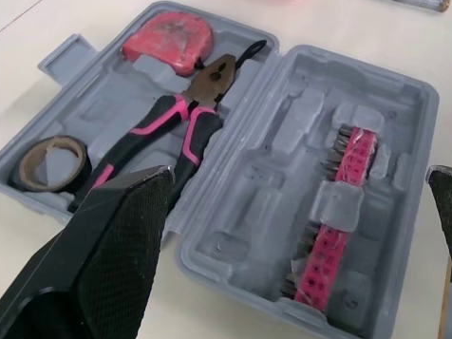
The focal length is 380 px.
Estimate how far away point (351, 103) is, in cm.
27.6
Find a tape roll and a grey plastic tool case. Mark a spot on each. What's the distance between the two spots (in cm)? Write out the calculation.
Tape roll: pixel (25, 180), depth ≈ 22.8 cm
Grey plastic tool case: pixel (246, 206), depth ≈ 23.1 cm
Gap in the image plane ≈ 13.6 cm
Depth gap = 23.1 - 22.8 = 0.3 cm
Distance = √(gap in the image plane² + depth gap²) = √(13.6² + 0.3²) = 13.6 cm
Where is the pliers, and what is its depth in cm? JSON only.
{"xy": [194, 104], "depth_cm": 27.0}
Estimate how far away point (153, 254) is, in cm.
8.7
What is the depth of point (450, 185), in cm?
9.4
